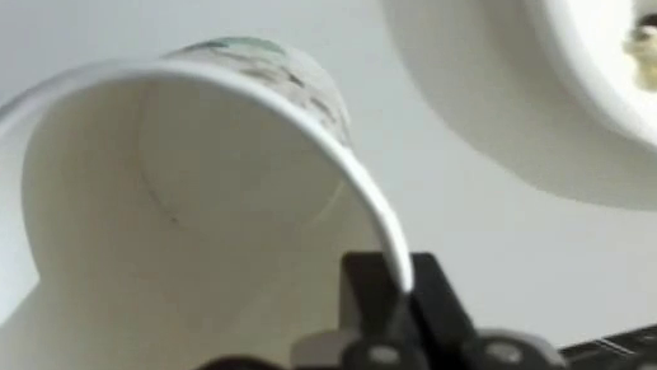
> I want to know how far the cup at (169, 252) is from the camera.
23.8 centimeters
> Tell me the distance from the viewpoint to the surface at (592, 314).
37.5 centimeters
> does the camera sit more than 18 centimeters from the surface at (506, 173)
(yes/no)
yes
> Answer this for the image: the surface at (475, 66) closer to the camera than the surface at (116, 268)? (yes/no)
no
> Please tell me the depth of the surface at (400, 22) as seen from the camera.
32.3 centimeters
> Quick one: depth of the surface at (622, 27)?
30.9 centimeters
